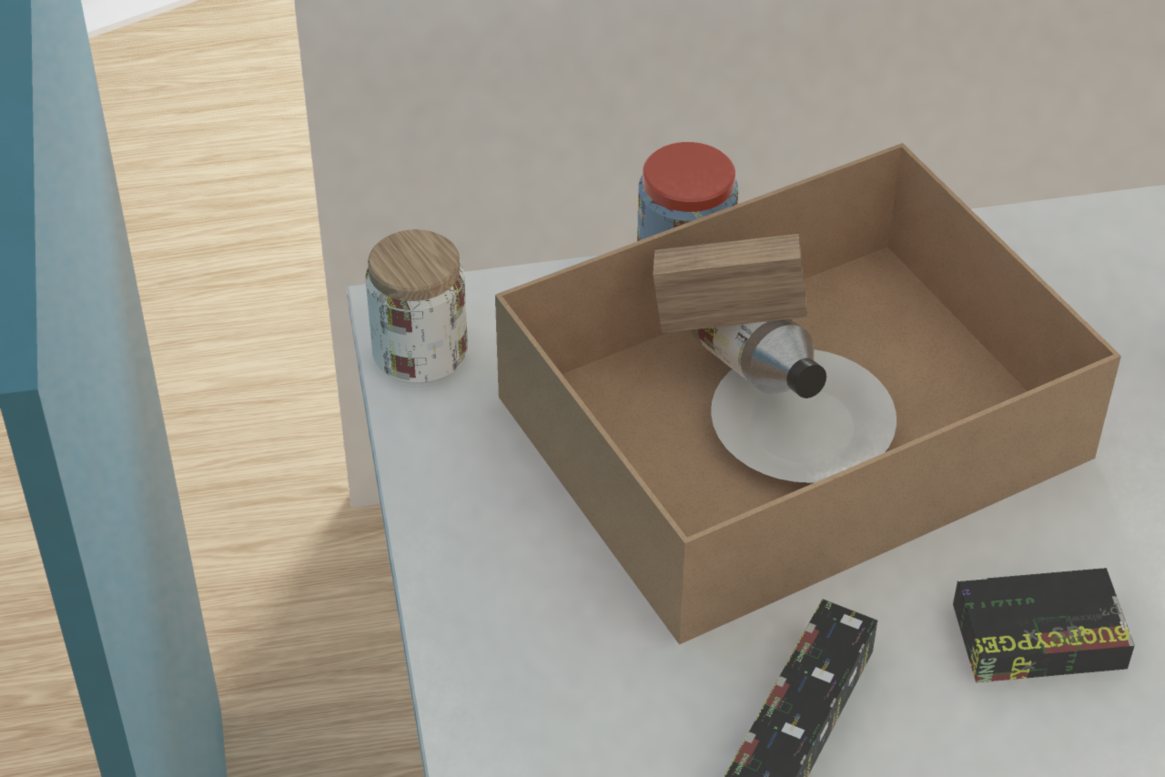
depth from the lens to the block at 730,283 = 6 ft
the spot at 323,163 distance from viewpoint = 7 ft
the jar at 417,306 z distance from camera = 6 ft
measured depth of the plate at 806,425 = 6 ft
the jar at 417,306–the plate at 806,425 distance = 1 ft
